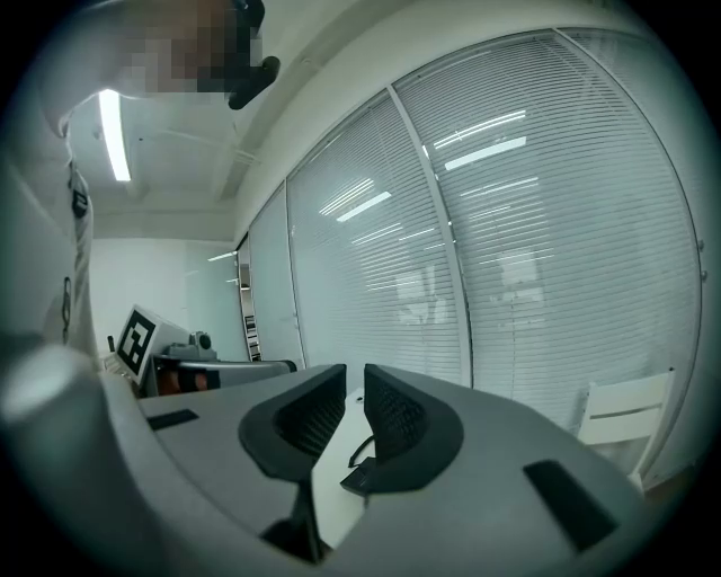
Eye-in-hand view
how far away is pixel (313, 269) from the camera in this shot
110.3 cm.
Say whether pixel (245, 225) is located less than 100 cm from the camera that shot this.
No.
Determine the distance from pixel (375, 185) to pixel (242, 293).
287.8 cm.
